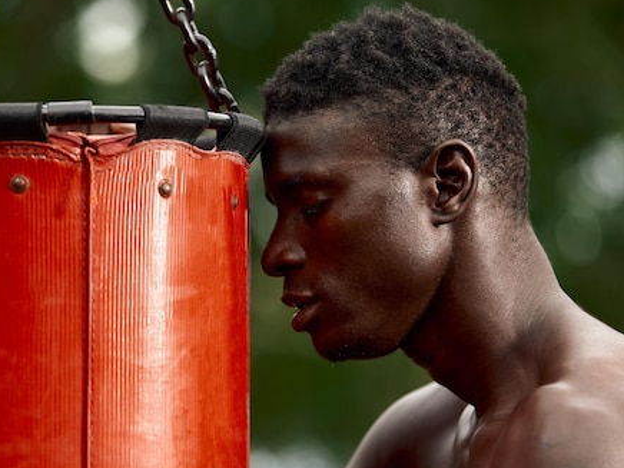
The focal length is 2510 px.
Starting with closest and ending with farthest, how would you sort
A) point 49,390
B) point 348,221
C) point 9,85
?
point 49,390 → point 348,221 → point 9,85

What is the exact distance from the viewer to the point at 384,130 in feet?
13.2

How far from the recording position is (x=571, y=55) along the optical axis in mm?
11603

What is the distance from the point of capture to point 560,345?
153 inches

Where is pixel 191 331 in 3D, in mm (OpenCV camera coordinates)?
(-173, 139, 3588)

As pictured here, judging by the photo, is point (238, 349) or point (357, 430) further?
point (357, 430)

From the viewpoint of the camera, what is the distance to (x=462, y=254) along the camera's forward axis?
410 cm

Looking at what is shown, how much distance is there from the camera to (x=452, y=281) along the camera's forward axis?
13.4ft

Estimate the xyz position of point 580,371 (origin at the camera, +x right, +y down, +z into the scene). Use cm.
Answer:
(40, 20, 371)

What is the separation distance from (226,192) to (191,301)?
0.23 metres

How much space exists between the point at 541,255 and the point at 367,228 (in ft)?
1.18

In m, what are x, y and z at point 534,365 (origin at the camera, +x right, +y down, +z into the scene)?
(0.35, 0.21, 4.00)

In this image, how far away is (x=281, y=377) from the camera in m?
12.3

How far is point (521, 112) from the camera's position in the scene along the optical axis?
433 cm

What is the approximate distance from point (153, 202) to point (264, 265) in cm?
54

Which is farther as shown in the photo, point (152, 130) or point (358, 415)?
point (358, 415)

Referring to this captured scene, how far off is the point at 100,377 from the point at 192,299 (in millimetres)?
230

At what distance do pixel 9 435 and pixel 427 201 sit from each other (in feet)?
3.13

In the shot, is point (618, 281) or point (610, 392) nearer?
point (610, 392)

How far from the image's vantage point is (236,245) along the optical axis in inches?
150

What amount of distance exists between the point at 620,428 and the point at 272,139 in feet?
2.93

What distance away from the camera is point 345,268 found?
4.03 m

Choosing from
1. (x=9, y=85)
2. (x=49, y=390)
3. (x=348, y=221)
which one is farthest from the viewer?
(x=9, y=85)
